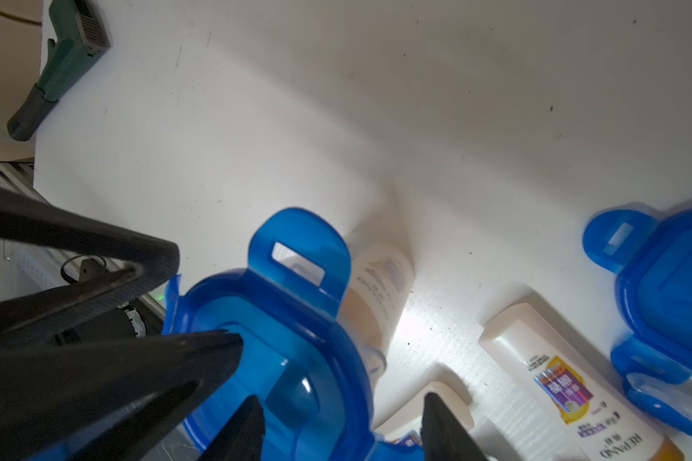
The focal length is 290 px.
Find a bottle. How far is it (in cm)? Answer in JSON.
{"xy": [629, 449], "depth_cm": 16.4}
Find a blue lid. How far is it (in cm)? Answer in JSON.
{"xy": [301, 369], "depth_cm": 9.1}
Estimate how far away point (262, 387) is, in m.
0.098
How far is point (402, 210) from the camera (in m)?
0.211
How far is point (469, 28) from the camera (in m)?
0.177
